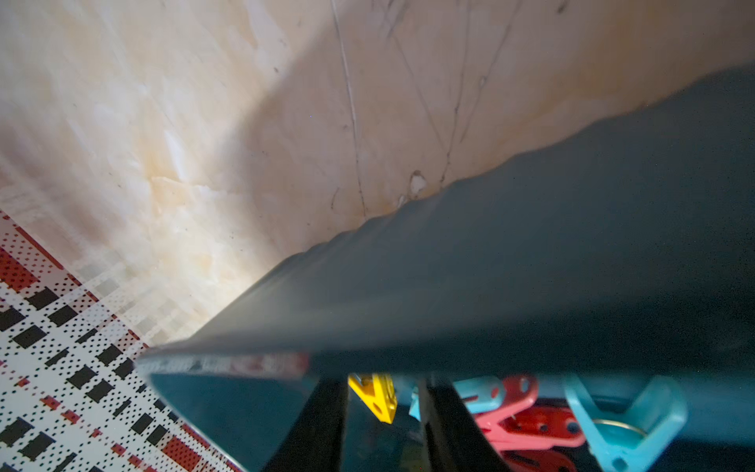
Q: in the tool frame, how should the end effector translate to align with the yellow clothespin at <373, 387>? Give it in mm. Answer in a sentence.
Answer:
Shift 4 mm to the left and 52 mm down.
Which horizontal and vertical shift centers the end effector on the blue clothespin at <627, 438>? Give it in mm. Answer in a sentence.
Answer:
Translate 89 mm to the right and 17 mm down.
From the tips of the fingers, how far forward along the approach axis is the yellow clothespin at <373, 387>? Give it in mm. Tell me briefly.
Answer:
35 mm ahead.
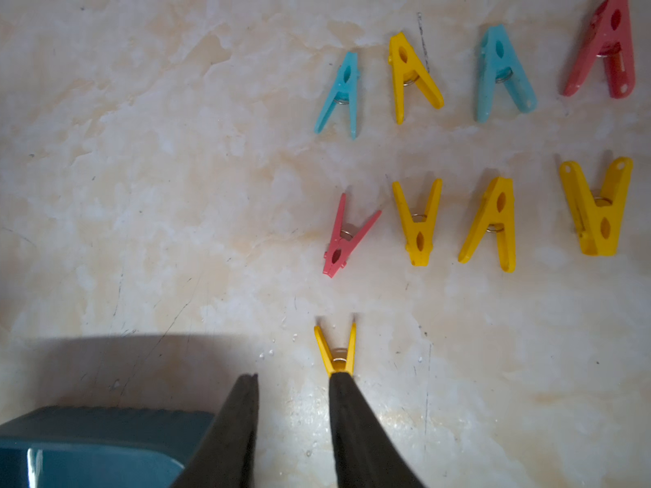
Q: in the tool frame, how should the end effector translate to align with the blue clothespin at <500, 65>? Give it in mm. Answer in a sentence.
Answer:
Shift 134 mm to the right and 104 mm up.
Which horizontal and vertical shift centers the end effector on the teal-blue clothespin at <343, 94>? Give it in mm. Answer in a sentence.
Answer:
Translate 38 mm to the right and 88 mm up.
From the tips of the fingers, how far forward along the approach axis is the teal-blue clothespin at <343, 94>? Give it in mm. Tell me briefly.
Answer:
160 mm ahead.
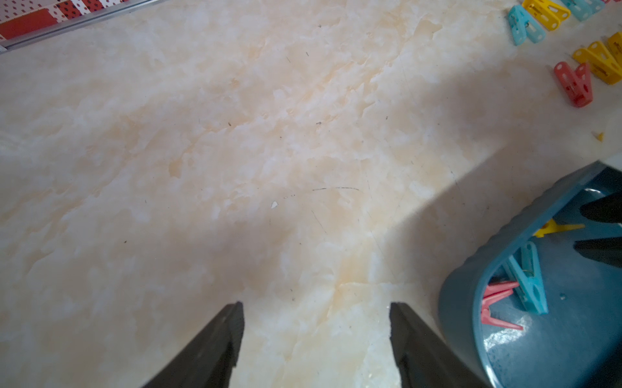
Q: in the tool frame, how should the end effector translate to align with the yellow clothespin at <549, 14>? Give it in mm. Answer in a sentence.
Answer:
Shift 308 mm to the right and 154 mm up.
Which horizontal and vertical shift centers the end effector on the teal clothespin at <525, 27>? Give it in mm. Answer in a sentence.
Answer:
Translate 273 mm to the right and 138 mm up.
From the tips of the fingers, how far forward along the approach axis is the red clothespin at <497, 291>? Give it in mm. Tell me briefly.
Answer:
67 mm ahead.
